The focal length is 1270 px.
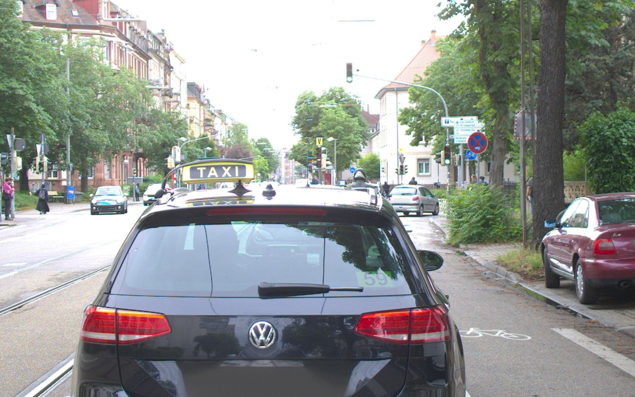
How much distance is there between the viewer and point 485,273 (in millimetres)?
21750

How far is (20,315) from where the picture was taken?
14.5 metres

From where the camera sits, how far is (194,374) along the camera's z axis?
5041mm

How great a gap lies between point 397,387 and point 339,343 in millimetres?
297

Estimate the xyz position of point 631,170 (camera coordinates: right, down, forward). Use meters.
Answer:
(8.29, -0.74, 33.41)

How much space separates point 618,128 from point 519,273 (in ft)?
44.1

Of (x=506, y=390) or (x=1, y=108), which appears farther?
(x=1, y=108)

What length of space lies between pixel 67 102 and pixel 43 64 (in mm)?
5487

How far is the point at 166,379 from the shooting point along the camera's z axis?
199 inches

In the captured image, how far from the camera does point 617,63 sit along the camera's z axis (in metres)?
36.3

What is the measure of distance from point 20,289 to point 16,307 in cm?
248

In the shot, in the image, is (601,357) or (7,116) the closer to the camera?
(601,357)

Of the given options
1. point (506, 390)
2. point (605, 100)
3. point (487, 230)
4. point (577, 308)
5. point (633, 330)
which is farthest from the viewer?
point (605, 100)

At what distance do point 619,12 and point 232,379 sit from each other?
29.1 meters

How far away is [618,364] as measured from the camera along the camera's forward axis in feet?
36.0

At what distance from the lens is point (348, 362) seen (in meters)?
5.05

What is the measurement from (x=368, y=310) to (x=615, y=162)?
96.5 ft

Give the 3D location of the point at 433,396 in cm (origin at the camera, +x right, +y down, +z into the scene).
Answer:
(46, 79, 510)

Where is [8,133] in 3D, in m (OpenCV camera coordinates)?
(-17.88, -3.77, 73.38)

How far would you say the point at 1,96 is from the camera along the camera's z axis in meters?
73.8

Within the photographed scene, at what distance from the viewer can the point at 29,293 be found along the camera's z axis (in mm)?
17424

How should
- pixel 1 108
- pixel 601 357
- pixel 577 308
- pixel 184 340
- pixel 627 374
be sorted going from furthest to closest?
pixel 1 108, pixel 577 308, pixel 601 357, pixel 627 374, pixel 184 340

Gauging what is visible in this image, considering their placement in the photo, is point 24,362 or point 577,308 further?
point 577,308
